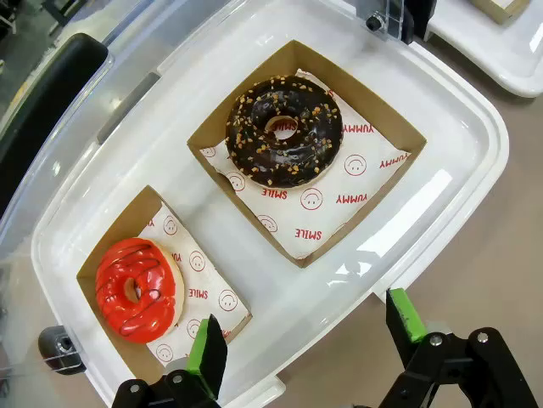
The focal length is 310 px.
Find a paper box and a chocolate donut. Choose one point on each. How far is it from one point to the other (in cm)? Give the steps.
Paper box: pixel (294, 55), depth ≈ 23.8 cm
Chocolate donut: pixel (274, 161), depth ≈ 21.8 cm
Difference in the image plane ≈ 9.7 cm
Depth difference = 23.8 - 21.8 = 2.0 cm
Total distance = √(difference in the image plane² + depth difference²) = √(9.7² + 2.0²) = 9.9 cm
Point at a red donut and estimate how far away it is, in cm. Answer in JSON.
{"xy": [140, 288], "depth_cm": 23.7}
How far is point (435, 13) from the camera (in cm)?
23.0
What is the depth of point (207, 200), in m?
0.265
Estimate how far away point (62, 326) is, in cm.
26.4
